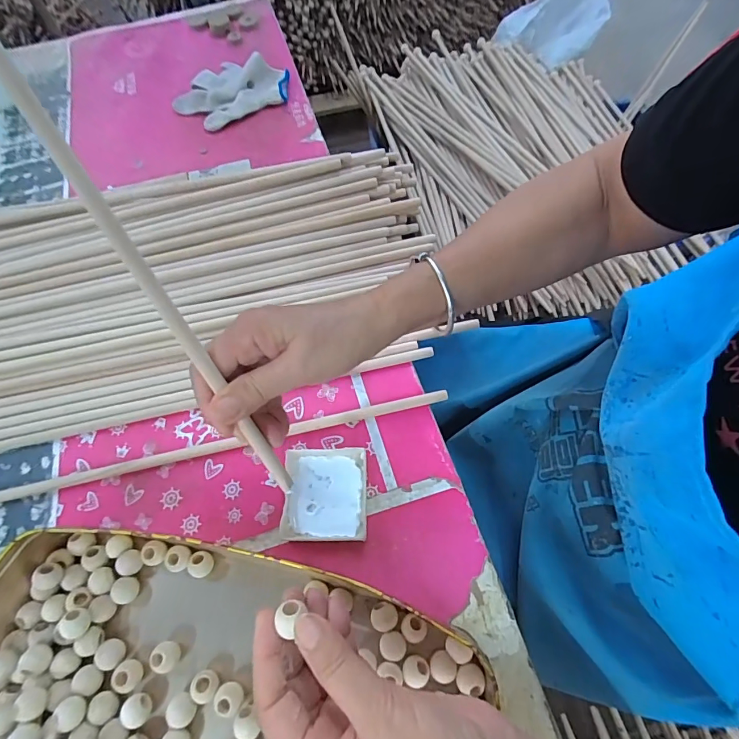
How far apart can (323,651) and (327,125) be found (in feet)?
5.171

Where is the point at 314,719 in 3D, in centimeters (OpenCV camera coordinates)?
(-3.0, 19.1, 22.8)

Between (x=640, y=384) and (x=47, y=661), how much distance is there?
1.423 feet

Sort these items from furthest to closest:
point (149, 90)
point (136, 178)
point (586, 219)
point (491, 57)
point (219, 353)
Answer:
point (491, 57) > point (149, 90) > point (136, 178) > point (586, 219) > point (219, 353)

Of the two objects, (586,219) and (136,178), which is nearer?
(586,219)

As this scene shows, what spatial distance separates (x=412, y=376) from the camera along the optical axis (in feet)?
1.374

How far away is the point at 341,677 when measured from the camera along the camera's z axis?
0.211m

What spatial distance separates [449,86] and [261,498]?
93.8cm

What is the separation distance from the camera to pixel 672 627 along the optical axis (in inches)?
9.62

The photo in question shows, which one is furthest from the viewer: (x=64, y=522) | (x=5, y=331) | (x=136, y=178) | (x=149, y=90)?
(x=149, y=90)

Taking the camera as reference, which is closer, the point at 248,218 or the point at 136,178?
the point at 248,218

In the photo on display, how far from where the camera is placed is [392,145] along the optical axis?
90.6cm

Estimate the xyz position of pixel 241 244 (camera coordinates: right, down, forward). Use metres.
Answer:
(-0.142, -0.138, 0.462)

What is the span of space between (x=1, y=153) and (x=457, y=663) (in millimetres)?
841

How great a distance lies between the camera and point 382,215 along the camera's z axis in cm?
47.5

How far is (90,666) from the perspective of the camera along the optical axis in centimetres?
30.2

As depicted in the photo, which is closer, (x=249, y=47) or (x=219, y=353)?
(x=219, y=353)

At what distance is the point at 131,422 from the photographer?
407 mm

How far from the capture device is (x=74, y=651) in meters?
0.306

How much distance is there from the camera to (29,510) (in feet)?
1.226

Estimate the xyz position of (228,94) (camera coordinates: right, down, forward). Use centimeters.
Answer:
(-20.7, -40.5, 61.6)

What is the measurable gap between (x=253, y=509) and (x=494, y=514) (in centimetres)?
23.0

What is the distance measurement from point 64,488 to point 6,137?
1.858ft
